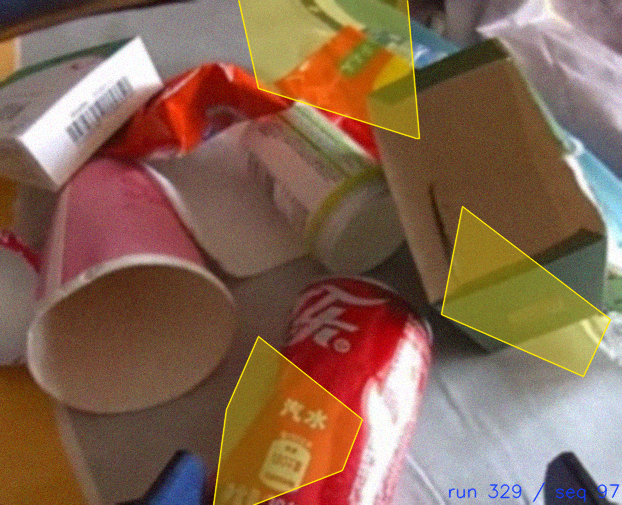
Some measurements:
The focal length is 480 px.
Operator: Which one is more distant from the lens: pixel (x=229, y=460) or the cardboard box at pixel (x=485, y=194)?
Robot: the cardboard box at pixel (x=485, y=194)
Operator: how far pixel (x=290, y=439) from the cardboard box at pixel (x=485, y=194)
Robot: 0.10 m
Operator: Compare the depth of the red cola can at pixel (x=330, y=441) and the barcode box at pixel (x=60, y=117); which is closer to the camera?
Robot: the red cola can
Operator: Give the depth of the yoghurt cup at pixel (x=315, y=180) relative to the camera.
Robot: 0.21 m
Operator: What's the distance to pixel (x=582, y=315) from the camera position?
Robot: 0.18 m
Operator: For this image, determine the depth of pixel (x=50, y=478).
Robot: 0.14 m
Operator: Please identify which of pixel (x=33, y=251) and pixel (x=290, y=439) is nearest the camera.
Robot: pixel (x=290, y=439)
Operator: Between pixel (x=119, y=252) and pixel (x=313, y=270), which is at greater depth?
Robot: pixel (x=313, y=270)
